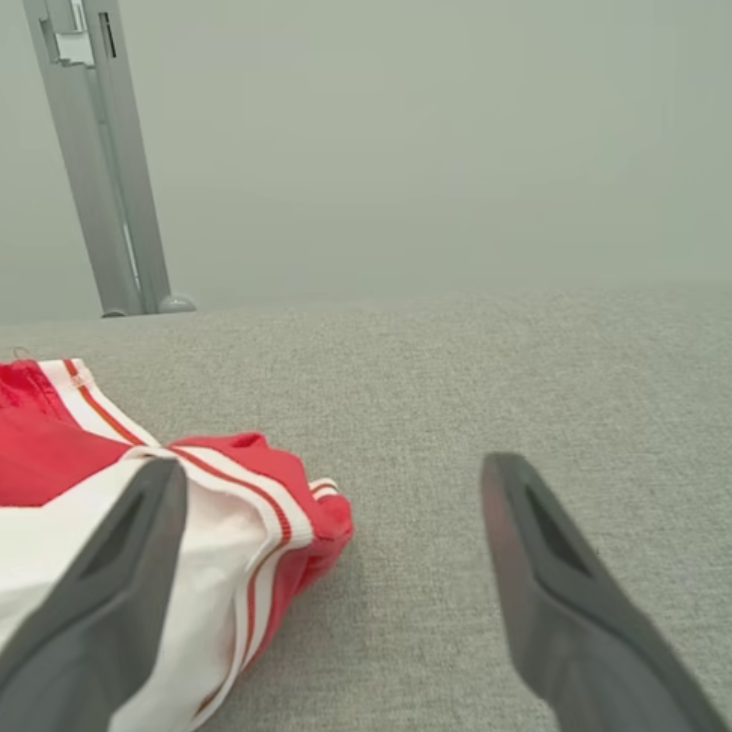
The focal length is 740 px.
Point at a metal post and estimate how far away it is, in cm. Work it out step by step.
Position in the image: (97, 106)
Opposite edges: (48, 102), (131, 85)
Size in the image = sqrt((131 - 48)**2 + (102 - 85)**2) = 85 px
True size ~ 7.4 cm
Distance = focal length * true size / size in the image = 740 * 7.4 / 85 = 64.4 cm
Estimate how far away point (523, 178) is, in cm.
69.7
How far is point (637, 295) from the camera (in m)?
0.427
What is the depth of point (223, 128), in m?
0.677
